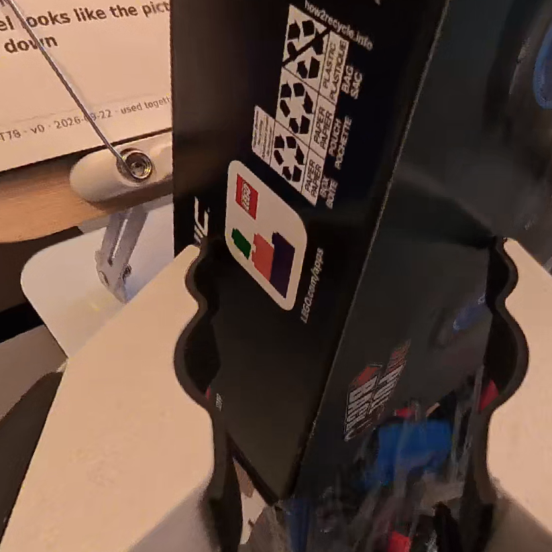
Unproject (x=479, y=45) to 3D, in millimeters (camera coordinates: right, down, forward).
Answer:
(32, -35, 81)

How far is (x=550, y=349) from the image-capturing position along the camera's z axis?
3.42 inches

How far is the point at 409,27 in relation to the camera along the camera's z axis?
2.96 inches

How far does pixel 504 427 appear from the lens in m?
0.07

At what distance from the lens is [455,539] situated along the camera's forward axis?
177 mm

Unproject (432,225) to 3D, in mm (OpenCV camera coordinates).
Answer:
(34, -10, 109)

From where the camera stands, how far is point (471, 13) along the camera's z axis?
0.07 m

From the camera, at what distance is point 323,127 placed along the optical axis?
3.78 inches

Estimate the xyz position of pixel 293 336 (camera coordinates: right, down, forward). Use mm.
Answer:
(6, 15, 128)

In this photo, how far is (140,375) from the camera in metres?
0.09

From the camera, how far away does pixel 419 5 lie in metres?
0.07

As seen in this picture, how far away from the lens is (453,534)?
0.584ft
